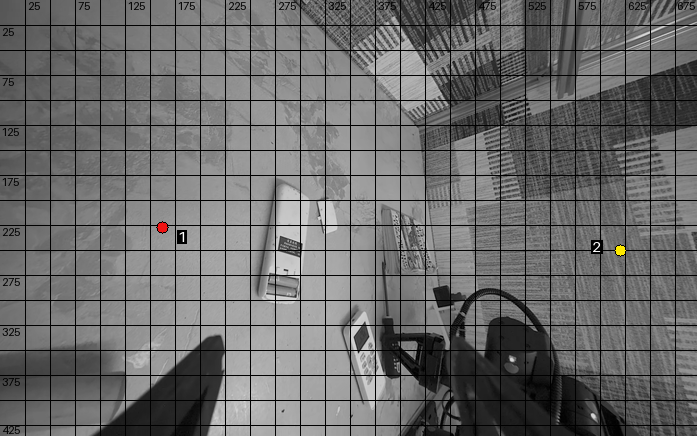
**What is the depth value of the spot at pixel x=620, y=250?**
about 55.6cm

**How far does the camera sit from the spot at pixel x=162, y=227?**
about 21.4cm

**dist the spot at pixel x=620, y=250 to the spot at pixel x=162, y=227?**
about 87.5cm

